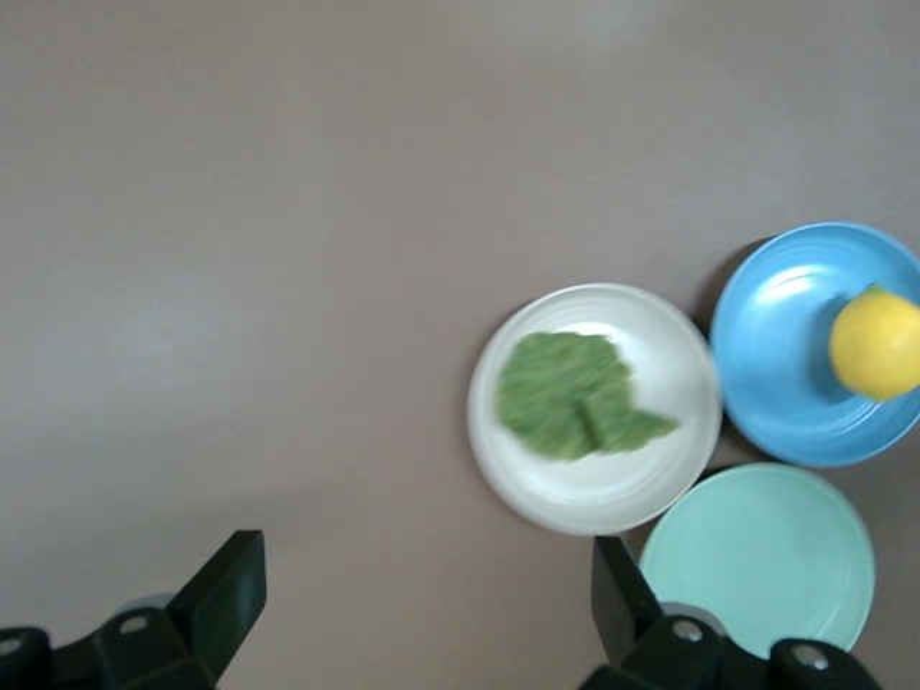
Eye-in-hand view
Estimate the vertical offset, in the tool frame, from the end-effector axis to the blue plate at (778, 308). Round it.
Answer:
up 0.07 meters
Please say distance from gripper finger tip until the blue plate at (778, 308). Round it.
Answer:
0.42 meters
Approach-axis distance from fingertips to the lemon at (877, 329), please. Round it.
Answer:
0.26 meters
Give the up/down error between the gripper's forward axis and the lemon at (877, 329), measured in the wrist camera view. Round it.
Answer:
up 0.06 meters
